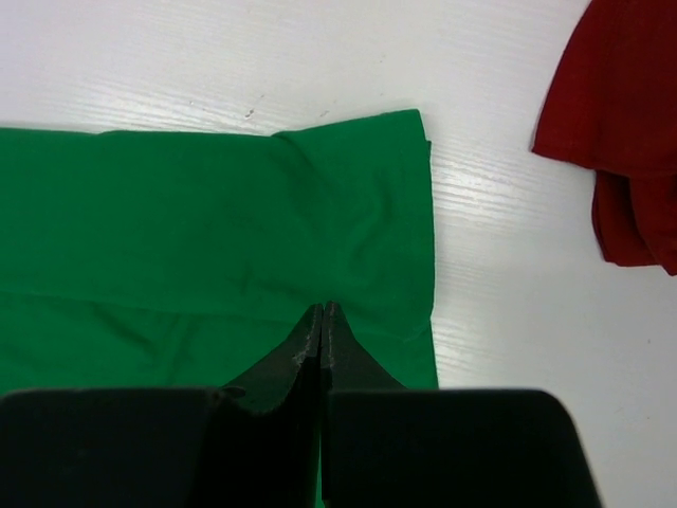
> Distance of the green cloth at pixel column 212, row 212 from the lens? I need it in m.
0.255
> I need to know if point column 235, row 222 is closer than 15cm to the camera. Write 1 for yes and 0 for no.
0
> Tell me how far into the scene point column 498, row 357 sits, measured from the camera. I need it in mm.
272
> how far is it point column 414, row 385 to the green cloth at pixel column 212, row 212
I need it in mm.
170
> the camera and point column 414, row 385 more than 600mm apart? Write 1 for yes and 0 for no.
0
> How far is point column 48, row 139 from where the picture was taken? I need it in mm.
255
